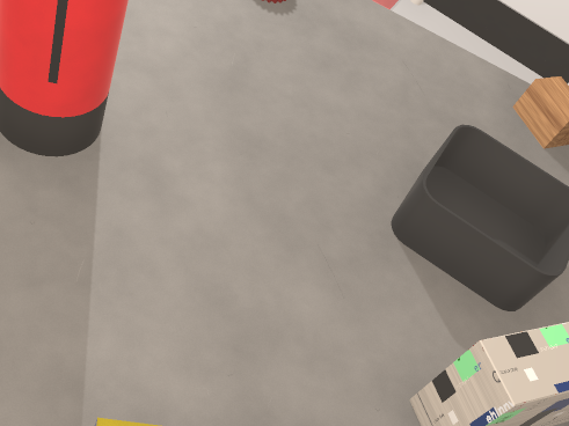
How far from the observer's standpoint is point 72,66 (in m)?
0.449

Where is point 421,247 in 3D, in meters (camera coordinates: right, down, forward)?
(0.102, 0.026, 0.565)

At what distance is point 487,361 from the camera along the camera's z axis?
0.422m

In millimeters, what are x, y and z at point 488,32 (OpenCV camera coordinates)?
(683, -604, 2580)

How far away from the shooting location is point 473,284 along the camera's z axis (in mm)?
563

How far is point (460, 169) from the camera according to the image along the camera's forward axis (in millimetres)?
630

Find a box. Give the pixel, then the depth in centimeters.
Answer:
(554, 375), 42.9 centimeters

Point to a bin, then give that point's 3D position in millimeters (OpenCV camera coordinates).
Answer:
(495, 208), at (173, -3, 626)

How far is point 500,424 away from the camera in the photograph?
440mm

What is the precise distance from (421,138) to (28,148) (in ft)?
1.080

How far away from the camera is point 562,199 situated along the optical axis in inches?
23.69

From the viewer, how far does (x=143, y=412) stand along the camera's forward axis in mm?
423

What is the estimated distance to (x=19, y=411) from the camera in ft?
1.311
